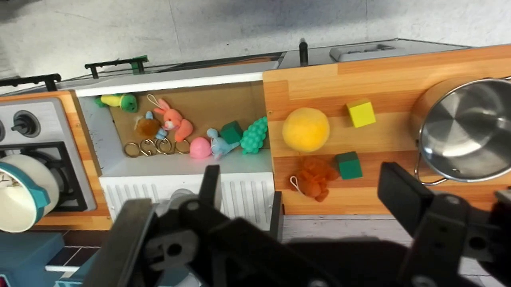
Q1. If the screen darkens row by row starting at the top, which of the green cube at <349, 165> or the yellow cube at <361, 113> goes dark first?
A1. the yellow cube

Q2. For someone behind the camera facing the same way, is the yellow cube at <361, 113> on their right-hand side?
A2. yes

